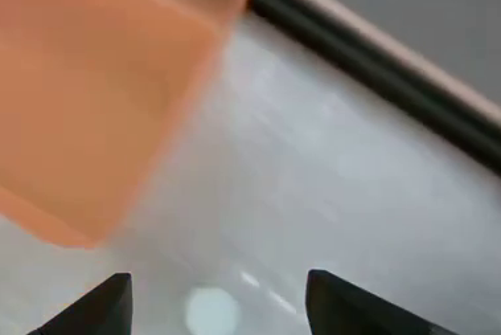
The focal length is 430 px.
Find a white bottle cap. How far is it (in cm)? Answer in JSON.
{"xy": [213, 314], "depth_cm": 27.1}
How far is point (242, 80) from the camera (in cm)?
29.1
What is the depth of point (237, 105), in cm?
28.9
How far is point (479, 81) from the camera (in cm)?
100.3
